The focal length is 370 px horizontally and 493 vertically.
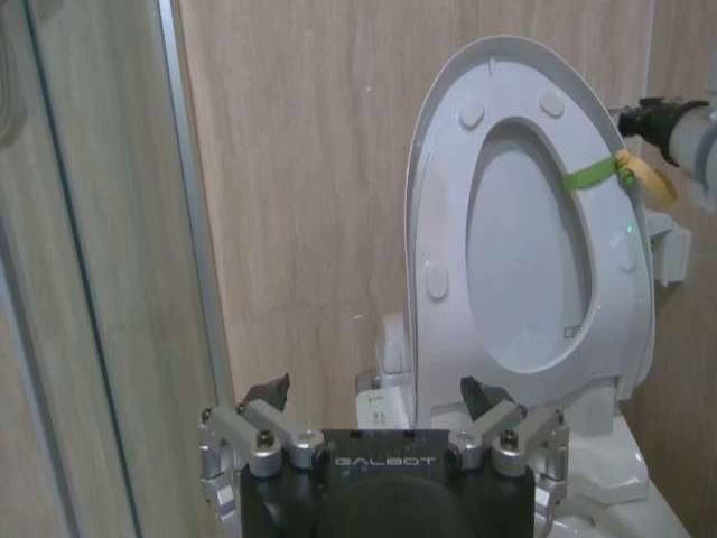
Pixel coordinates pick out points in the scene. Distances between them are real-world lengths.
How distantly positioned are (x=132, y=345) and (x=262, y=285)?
33.9cm

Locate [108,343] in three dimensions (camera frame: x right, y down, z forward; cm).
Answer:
(-36.4, 7.5, 52.6)

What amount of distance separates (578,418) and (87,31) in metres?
0.910

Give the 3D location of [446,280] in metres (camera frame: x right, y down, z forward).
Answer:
(0.130, 0.007, 0.552)

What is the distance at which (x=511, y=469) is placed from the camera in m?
0.137

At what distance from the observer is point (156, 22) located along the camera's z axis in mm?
743

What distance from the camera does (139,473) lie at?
0.583 meters

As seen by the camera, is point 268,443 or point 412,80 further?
point 412,80

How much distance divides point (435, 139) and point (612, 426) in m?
0.482

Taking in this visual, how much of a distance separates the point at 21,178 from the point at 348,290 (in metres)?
0.618

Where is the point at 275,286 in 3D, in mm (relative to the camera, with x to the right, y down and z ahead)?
(-211, 22, 903)

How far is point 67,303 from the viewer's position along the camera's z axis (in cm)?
48.7

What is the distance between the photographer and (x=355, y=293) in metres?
0.920

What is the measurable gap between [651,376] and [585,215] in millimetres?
613

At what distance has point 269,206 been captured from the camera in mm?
866

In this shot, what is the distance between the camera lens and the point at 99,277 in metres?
0.522

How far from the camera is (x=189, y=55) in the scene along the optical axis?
79.0cm

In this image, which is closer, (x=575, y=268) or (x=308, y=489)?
(x=308, y=489)

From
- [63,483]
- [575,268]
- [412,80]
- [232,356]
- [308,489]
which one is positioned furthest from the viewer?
[232,356]

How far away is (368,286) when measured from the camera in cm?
92.0

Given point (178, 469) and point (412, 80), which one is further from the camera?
point (412, 80)

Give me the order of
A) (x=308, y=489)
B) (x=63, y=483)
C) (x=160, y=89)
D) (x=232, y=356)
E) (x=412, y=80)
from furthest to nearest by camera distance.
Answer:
1. (x=232, y=356)
2. (x=412, y=80)
3. (x=160, y=89)
4. (x=63, y=483)
5. (x=308, y=489)

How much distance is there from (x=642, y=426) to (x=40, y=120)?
1.366 m
